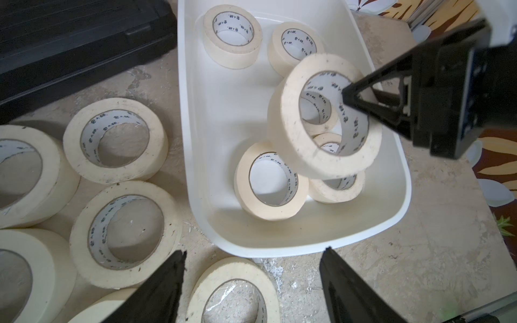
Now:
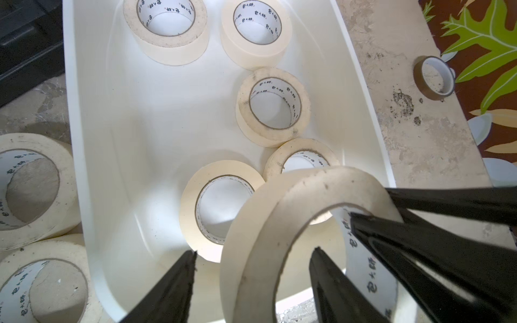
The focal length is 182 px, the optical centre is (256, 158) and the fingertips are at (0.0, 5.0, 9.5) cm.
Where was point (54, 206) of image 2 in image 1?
[144, 155]
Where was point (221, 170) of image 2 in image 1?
[269, 148]
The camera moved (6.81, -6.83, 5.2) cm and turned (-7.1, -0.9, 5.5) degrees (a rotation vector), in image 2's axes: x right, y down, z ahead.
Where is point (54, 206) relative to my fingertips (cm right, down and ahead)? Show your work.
Match in image 1: (144, 155)
Lens distortion: small
With the camera's turn undone = (144, 155) rotated by (7.1, 0.9, -5.5) degrees = (146, 143)
Shift in x = 146 - 54 = 92 px
Pixels from centre = 146 - 256 = -110 px
Depth = (focal length * move right - pixels from centre * move ahead) / shift = (182 * 6.81 - (-110) * 5.2) / 92 = (1239.42 - (-572)) / 92 = 1811.42 / 92 = 19.7 cm
Right of the camera: about -22.0 cm
Down from the camera: about 4.8 cm
Offset = (right, down, depth) - fingertips = (-22.0, 4.8, 19.7) - (0.0, 5.0, 9.5) = (-22.0, -0.2, 10.2) cm
Between the fingers? no
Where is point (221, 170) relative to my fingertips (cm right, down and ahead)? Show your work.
Match in image 1: (269, 148)
Lens distortion: small
With the camera's turn undone = (269, 148) rotated by (7.1, 0.9, -5.5) degrees = (270, 124)
Shift in x = 270 - 221 = 49 px
Pixels from centre = 270 - 256 = 14 px
Depth = (focal length * move right - pixels from centre * move ahead) / shift = (182 * 6.81 - 14 * 5.2) / 49 = (1239.42 - 72.8) / 49 = 1166.62 / 49 = 23.8 cm
Right of the camera = (x - centre x) * depth / focal length = (221 - 256) * 23.8 / 182 = -4.6 cm
Down from the camera = (y - centre y) * depth / focal length = (170 - 158) * 23.8 / 182 = 1.6 cm
Offset = (right, down, depth) - fingertips = (-4.6, 1.6, 23.8) - (0.0, 5.0, 9.5) = (-4.6, -3.4, 14.3) cm
Between the fingers? no
